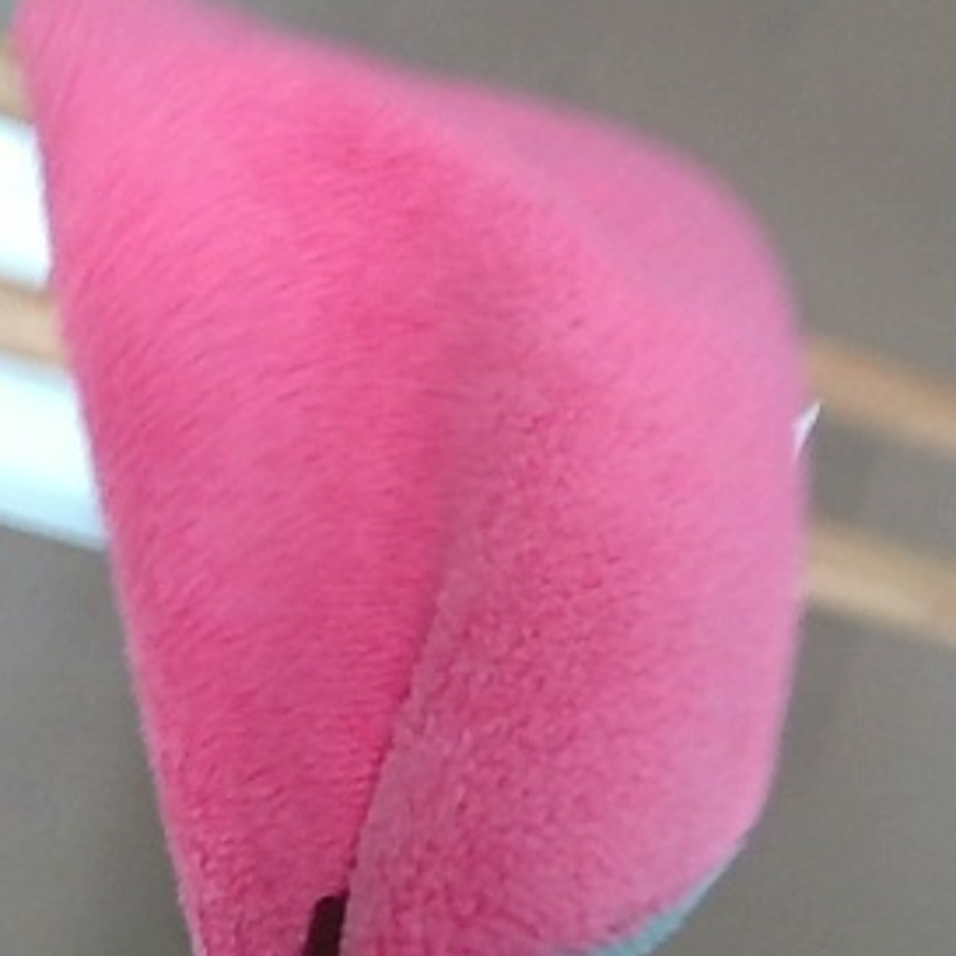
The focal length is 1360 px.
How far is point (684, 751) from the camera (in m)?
0.135
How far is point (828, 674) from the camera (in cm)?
39.0
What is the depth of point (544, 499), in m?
0.147
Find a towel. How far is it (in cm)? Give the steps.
Position in the image: (442, 379)
Endpoints: (109, 544), (802, 402)
Span in pixels = sqrt((802 - 109)^2 + (544 - 402)^2) = 707 px
Actual span: about 8.4 cm
Depth = focal length * actual span / span in pixels = 1360 * 8.4 / 707 = 16.2 cm
